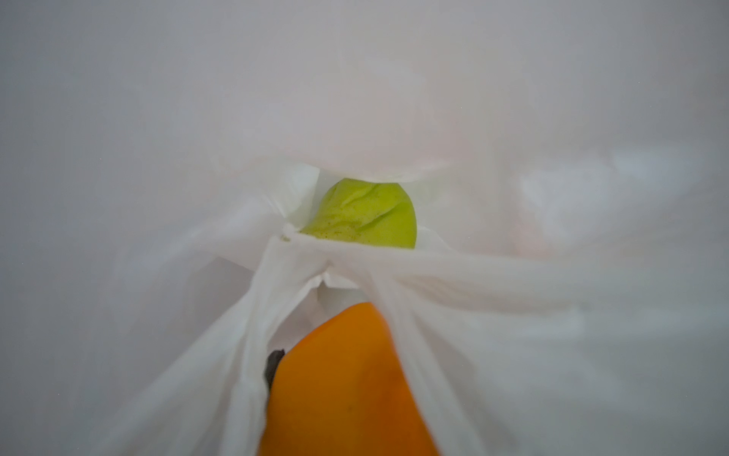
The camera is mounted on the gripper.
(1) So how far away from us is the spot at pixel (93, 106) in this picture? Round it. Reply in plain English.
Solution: The camera is 19 cm from the spot at pixel (93, 106).
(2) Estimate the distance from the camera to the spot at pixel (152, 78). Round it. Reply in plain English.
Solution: About 20 cm.
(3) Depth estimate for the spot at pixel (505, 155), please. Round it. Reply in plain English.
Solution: Looks like 25 cm.
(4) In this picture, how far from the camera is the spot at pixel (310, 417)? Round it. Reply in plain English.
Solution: Somewhere near 8 cm.
